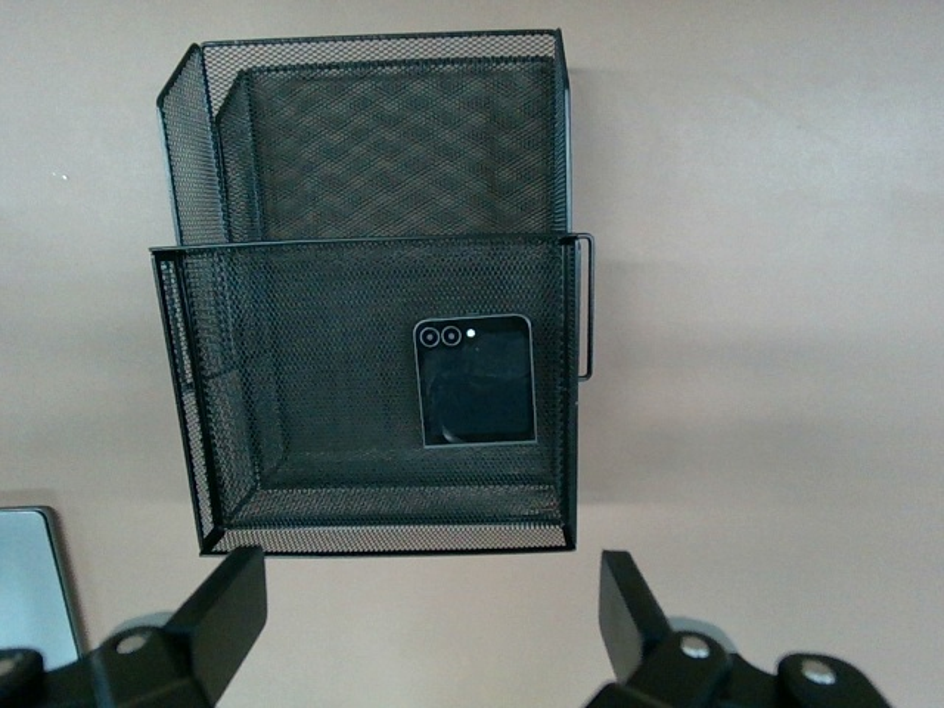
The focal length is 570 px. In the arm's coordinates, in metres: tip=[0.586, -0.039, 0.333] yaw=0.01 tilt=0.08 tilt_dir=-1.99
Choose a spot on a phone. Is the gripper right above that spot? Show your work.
Phone: at (474, 360)
Where the gripper would land: (465, 393)
Error right in the picture ≈ 0.005 m
Error up in the picture ≈ 0.021 m
Picture right, in the arm's axes = (cos(yaw), sin(yaw)) = (cos(0.01), sin(0.01)) = (1.000, 0.010)
Picture up, in the arm's axes = (-sin(yaw), cos(yaw)) = (-0.010, 1.000)
Move = error right × picture right + error up × picture up = 0.005 × (1.000, 0.010) + 0.021 × (-0.010, 1.000) = (0.005, 0.021) m
Target = tip + move = (0.586, -0.039) + (0.005, 0.021) = (0.591, -0.018) m
Distance to move = √(0.005² + 0.021²) = 0.022 m
Lined up (within 0.02 m)? 0.022 ≥ 0.02, so no
